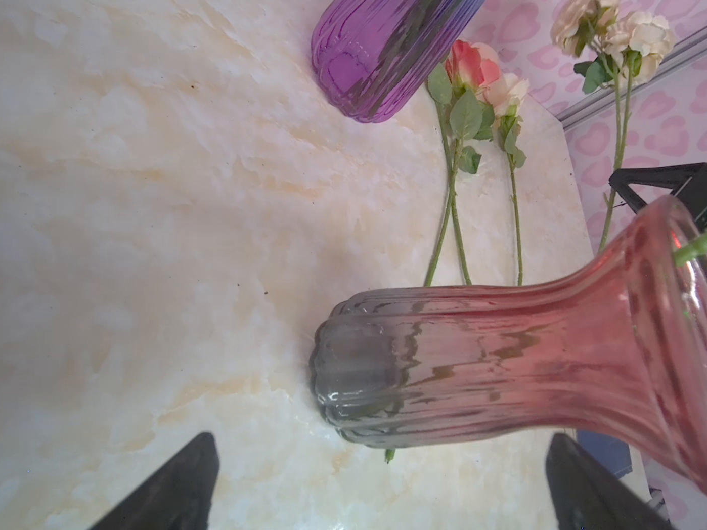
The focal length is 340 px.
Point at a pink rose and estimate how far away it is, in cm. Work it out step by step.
Pixel: (474, 72)
Endpoints: (468, 87), (481, 43)
Size in the image = √((481 - 468)² + (87 - 43)²) = 46 px
Actual size ≈ 6.3 cm
Distance from the camera = focal length · actual size / size in the image = 340 · 6.3 / 46 = 46.6 cm
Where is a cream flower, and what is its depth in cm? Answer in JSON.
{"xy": [507, 91], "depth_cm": 50.7}
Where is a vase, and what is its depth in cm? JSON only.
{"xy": [609, 350], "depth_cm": 11.0}
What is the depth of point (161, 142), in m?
0.224
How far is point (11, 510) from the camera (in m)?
0.147
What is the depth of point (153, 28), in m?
0.241
